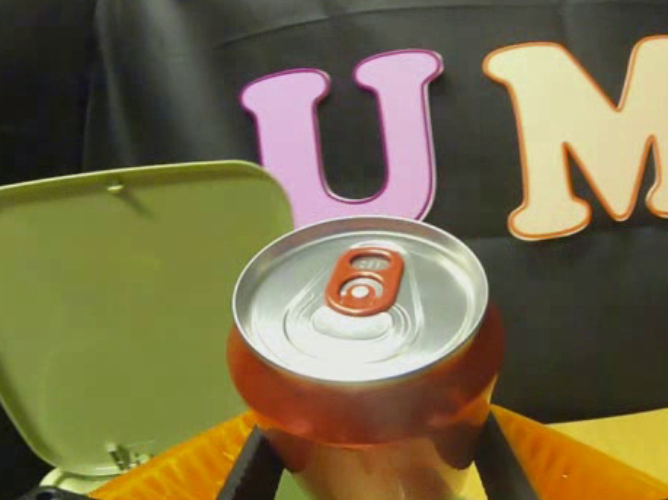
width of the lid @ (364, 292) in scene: 0.06 m
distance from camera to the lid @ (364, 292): 0.10 m
